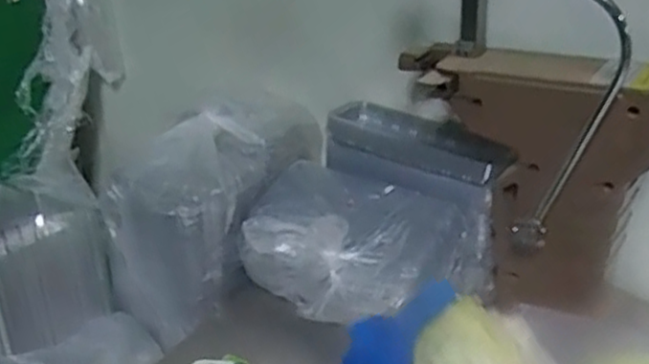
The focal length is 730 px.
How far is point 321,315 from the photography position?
806 millimetres

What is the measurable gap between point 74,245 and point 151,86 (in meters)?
0.371

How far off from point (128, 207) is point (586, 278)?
530mm

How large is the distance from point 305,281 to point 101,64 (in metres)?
0.541

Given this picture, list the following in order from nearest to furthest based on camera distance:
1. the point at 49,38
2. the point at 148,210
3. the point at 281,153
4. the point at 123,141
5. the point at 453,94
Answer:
the point at 453,94, the point at 148,210, the point at 281,153, the point at 49,38, the point at 123,141

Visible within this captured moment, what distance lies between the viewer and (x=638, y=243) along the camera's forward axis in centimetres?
86.2

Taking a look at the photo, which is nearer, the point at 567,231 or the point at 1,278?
the point at 567,231

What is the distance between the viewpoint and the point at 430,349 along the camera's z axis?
1.571 feet

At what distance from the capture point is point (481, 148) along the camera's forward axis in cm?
89.9

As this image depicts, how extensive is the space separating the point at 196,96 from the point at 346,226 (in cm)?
47.2

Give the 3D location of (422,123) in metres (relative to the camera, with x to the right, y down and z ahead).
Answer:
(0.124, -0.074, 0.932)

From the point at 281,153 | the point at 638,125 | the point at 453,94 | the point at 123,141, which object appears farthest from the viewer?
the point at 123,141

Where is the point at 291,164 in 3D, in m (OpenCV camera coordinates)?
(-0.043, -0.023, 0.936)

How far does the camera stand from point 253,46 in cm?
107.4

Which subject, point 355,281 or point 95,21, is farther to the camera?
point 95,21

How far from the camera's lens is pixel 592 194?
73.1cm

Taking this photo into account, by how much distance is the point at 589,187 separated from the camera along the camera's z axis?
726 millimetres

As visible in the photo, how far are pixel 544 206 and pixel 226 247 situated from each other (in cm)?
36.9

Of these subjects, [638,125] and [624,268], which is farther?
[624,268]

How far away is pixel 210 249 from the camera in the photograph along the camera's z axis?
2.885 ft

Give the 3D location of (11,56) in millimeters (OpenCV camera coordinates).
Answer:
(-490, -198, 1127)

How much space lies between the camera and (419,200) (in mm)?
828

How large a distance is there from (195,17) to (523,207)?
21.80 inches
